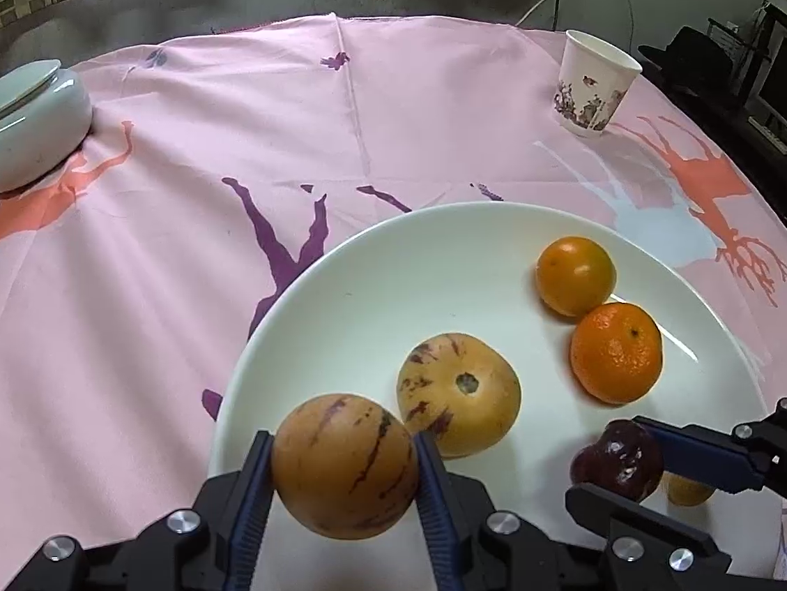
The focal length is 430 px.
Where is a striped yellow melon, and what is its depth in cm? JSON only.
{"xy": [345, 467], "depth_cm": 9.7}
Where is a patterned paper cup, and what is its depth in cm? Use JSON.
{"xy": [592, 81], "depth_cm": 26.0}
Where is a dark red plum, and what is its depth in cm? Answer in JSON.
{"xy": [617, 461], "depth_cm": 11.4}
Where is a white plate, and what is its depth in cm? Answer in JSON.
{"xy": [369, 280], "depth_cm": 18.2}
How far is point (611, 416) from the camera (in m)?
0.167
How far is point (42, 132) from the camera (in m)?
0.262
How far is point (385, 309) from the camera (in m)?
0.185
